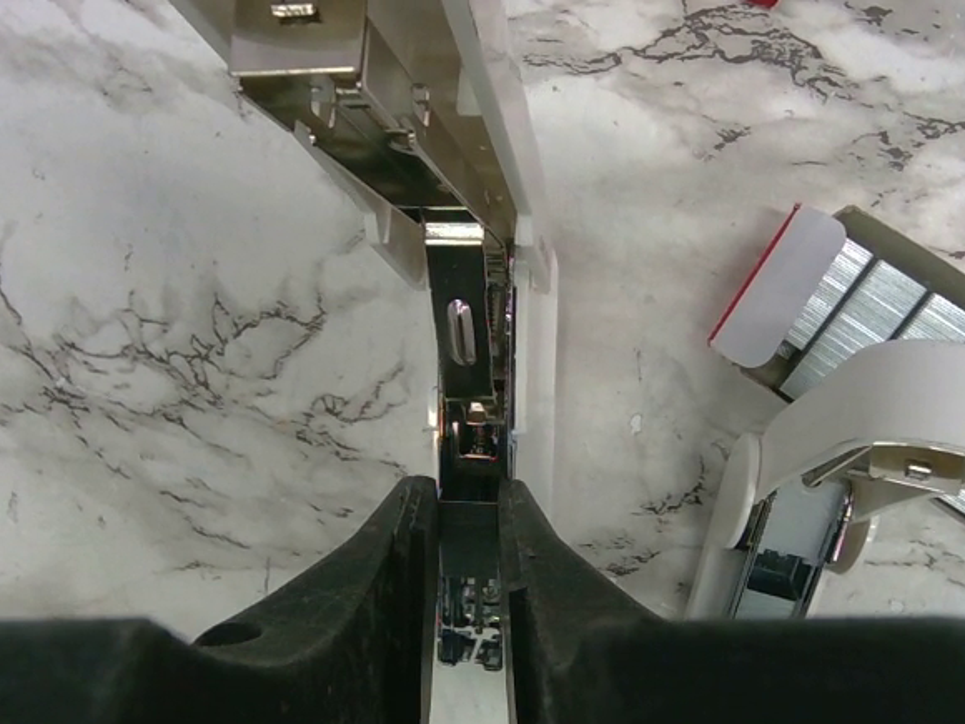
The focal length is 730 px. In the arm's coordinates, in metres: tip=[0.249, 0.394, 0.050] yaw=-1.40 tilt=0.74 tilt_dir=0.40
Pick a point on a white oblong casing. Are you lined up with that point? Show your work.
White oblong casing: at (781, 283)
Spot straight below the gripper: (468, 495)
Offset right in the image: about 0.061 m
Offset up in the image: about 0.043 m
Image right, in the arm's axes = (cos(yaw), sin(yaw)) = (cos(-1.40), sin(-1.40)) = (0.170, -0.985)
Image up, in the arm's axes = (-sin(yaw), cos(yaw)) = (0.985, 0.170)
Move = offset right * image right + offset up * image up = 0.061 * (0.170, -0.985) + 0.043 * (0.985, 0.170) = (0.053, -0.053) m
Target = tip + move = (0.249, 0.394) + (0.053, -0.053) = (0.302, 0.341) m
Length of the move = sqrt(0.053^2 + (-0.053)^2) = 0.075 m
Lined up (within 0.02 m)? 0.075 >= 0.02, so no
